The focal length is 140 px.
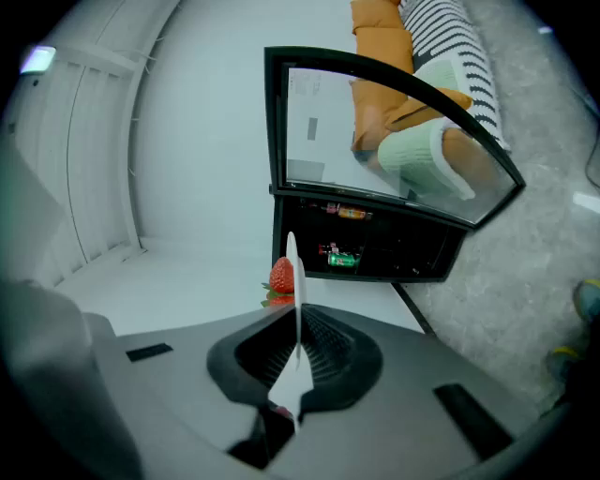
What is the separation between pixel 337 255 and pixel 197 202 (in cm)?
119.6

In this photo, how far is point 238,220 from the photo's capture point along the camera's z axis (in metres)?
1.107

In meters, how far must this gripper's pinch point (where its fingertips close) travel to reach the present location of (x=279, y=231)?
0.455

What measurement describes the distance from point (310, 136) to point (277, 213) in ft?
0.944

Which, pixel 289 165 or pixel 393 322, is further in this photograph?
pixel 393 322

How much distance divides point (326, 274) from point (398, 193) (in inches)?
17.22

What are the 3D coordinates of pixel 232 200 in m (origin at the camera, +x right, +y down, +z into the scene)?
(-0.541, -0.291, 1.038)

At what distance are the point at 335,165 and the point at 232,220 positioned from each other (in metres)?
0.986

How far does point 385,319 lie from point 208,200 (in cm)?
157.9

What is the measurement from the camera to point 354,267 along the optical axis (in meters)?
0.652

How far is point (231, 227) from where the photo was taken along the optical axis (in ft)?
3.715

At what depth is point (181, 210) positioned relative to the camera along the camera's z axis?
3.544 ft

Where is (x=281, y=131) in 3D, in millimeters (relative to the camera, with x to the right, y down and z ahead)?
(-45, -252, 293)

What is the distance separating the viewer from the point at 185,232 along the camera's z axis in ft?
3.863

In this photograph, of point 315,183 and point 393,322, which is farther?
point 393,322

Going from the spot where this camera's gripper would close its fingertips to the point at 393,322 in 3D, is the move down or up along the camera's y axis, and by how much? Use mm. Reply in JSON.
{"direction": "down", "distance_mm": 493}

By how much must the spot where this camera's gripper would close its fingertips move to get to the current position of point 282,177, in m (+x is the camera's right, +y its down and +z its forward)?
(-0.047, -0.233, 0.303)

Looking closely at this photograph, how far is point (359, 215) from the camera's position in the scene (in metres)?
0.594

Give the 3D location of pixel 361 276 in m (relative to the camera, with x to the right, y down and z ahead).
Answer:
(0.279, 0.180, 0.609)

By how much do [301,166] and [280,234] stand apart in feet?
0.882

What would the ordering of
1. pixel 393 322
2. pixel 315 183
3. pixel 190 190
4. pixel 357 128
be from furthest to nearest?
1. pixel 190 190
2. pixel 393 322
3. pixel 315 183
4. pixel 357 128

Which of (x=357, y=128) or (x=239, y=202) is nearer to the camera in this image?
(x=357, y=128)

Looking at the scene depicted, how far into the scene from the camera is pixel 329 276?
0.618 meters

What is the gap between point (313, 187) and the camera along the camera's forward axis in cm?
44.0

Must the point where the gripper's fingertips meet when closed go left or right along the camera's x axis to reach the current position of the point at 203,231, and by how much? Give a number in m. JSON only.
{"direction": "left", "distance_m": 0.883}

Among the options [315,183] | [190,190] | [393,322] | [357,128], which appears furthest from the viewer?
[190,190]

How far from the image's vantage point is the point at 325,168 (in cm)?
40.2
